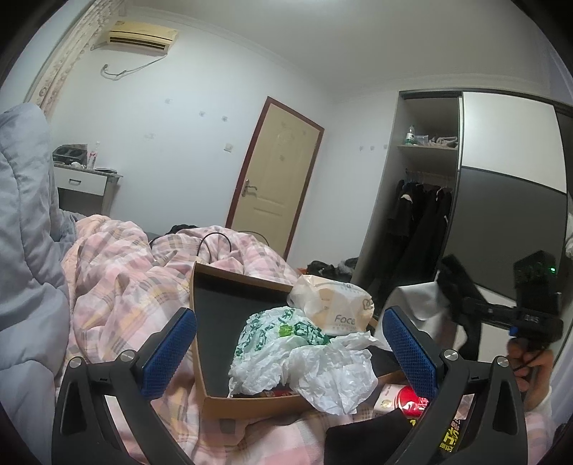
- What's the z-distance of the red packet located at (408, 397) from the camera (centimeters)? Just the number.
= 17.5
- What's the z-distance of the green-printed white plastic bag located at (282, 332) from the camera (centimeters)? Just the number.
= 19.3
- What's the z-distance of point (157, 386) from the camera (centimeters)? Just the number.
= 6.3
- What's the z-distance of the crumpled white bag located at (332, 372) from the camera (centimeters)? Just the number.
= 14.5
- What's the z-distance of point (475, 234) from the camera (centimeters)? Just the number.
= 82.4
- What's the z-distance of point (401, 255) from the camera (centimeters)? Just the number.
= 130.7
